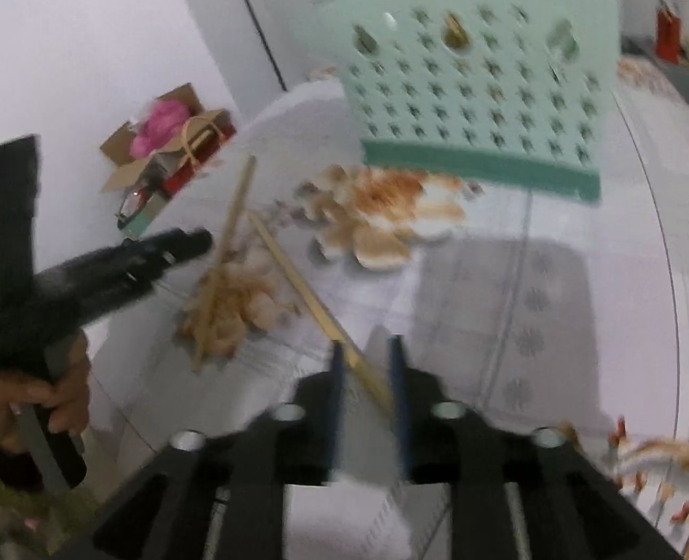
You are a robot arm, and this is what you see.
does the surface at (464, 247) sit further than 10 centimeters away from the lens Yes.
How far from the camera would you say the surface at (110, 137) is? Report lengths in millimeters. 1073
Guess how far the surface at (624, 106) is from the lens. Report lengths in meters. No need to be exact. 0.21
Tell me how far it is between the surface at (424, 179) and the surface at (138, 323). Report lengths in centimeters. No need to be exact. 25
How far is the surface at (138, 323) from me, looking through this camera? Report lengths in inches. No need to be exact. 9
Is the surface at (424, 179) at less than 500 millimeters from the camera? Yes.
